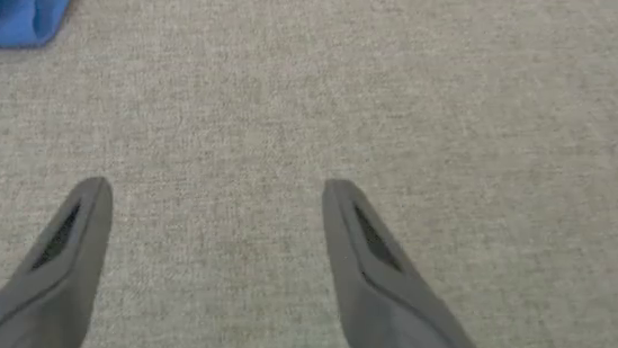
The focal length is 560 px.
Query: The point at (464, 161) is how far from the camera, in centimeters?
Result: about 16.4 cm
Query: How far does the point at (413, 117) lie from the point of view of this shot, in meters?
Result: about 0.171 m
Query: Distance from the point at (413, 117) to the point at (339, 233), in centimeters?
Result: about 8.1 cm
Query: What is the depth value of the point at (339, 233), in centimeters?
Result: about 9.9 cm
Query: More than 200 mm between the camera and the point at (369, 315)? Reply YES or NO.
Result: NO
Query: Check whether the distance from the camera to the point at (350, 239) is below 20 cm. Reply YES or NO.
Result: YES
